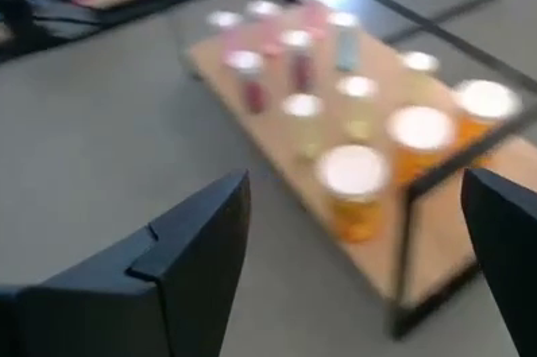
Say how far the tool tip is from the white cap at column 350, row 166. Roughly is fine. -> around 21 centimetres
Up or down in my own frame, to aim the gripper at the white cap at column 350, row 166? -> down
